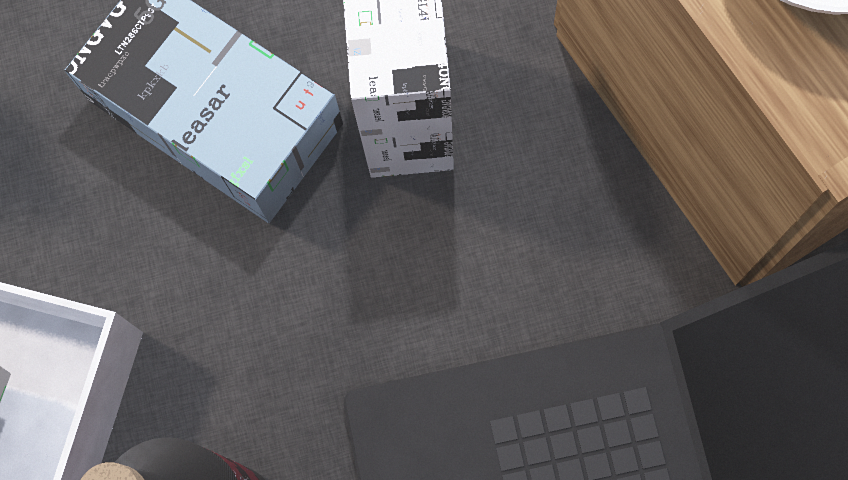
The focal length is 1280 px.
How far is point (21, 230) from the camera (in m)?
0.95
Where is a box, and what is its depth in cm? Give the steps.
Pixel: (208, 99)
Edge pixels: (102, 23), (311, 165)
Apparent size = √((311 - 102)² + (165 - 23)²) = 253 px
Physical size ≈ 18.0 cm
Distance = focal length × physical size / apparent size = 1280 × 18.0 / 253 = 91.1 cm
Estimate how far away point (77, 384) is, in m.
0.92
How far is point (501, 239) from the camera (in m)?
0.94
